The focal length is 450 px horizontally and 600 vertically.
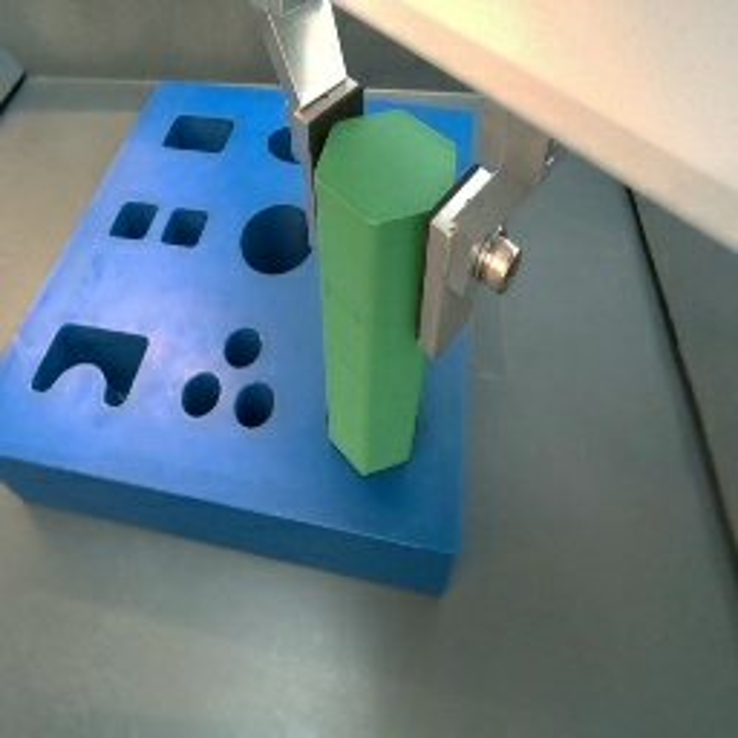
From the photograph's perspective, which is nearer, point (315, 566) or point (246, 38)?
point (315, 566)

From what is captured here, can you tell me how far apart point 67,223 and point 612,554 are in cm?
39.3

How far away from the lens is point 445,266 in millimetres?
111

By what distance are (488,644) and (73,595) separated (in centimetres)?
20.0

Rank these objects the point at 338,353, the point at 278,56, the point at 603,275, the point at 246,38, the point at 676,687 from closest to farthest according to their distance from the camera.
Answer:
the point at 278,56 → the point at 338,353 → the point at 676,687 → the point at 603,275 → the point at 246,38

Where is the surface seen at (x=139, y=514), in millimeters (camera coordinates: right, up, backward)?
(-107, -53, -217)

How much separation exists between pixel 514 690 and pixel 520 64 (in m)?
0.195

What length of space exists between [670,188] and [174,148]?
0.293 m

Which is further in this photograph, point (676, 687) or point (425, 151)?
point (676, 687)

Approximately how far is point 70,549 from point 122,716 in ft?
0.233

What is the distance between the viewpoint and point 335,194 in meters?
0.113

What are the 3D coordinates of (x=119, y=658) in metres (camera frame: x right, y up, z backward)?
(-0.111, -0.101, -0.206)

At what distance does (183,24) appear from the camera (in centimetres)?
38.4

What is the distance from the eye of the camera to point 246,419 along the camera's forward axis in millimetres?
216

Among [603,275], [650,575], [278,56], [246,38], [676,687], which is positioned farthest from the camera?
[246,38]

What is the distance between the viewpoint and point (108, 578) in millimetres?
222

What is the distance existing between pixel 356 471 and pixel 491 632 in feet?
0.288

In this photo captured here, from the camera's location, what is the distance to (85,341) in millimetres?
235

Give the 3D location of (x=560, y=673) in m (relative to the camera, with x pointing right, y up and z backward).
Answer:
(0.090, -0.102, -0.200)

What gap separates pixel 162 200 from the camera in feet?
0.878

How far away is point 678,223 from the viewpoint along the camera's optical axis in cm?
29.6

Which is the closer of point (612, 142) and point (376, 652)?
point (612, 142)

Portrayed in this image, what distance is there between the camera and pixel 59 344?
22.8 centimetres
